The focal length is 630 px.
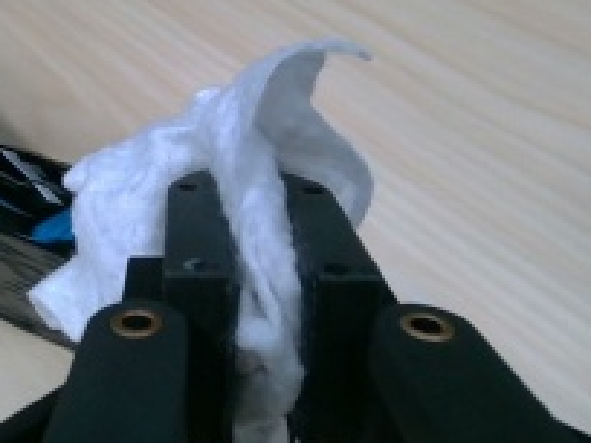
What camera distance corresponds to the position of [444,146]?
224 millimetres

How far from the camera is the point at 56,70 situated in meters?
0.241

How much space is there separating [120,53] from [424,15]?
124mm

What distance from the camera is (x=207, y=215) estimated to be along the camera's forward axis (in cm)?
8.8

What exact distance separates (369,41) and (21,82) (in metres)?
0.140

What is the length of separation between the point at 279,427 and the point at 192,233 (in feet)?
0.095

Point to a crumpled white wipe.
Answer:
[230, 192]

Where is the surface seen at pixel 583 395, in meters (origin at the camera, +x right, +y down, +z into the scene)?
(0.072, 0.044, 0.179)

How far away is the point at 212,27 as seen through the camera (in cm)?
25.7

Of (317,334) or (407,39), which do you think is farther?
(407,39)

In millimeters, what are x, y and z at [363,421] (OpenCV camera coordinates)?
(7, 23, 77)

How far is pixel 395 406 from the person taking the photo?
0.212 ft

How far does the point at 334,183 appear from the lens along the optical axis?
12.8 cm

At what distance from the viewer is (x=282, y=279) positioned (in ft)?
0.277

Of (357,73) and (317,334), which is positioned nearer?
(317,334)

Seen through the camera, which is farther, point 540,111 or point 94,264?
point 540,111

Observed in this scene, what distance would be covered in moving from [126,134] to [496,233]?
0.128m

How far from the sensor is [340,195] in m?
0.130
